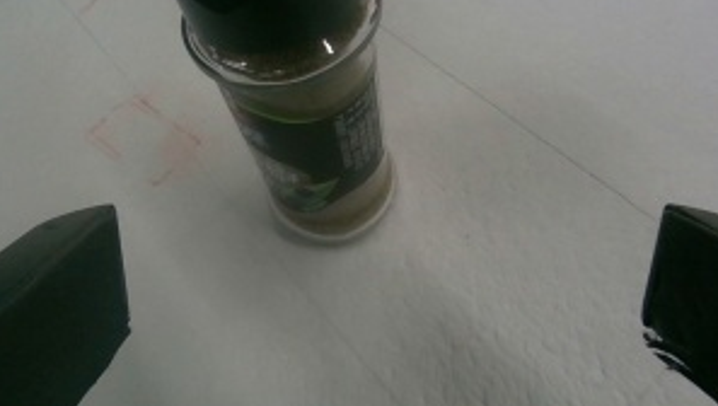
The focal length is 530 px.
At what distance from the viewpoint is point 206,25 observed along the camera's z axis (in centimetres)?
9.1

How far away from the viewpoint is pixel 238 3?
0.085m

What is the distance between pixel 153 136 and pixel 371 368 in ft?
0.391

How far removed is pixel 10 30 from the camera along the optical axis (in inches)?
9.33

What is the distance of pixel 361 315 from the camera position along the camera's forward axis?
15.5 centimetres

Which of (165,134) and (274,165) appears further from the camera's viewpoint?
(165,134)

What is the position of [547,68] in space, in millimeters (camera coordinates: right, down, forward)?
(68, -49, 192)

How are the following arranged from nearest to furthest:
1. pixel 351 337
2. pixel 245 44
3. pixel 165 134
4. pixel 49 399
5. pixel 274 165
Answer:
pixel 49 399, pixel 245 44, pixel 274 165, pixel 351 337, pixel 165 134

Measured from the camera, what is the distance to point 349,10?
96mm

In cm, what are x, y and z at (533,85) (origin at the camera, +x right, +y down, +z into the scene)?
(6.2, -4.2, 18.9)

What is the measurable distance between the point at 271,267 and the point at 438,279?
5.1cm

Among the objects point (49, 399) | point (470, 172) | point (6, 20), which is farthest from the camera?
point (6, 20)

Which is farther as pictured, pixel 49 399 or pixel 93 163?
pixel 93 163

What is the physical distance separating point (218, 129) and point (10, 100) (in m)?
0.098

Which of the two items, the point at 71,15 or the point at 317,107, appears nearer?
the point at 317,107

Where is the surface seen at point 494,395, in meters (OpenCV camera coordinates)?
(0.035, 0.050, 0.141)

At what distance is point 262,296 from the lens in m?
0.161

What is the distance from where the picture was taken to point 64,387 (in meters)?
0.070

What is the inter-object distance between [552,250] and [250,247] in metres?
0.093

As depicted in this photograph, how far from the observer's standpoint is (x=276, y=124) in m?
0.114

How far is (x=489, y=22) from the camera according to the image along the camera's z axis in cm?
20.7

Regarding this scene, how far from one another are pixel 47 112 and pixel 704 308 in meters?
0.227
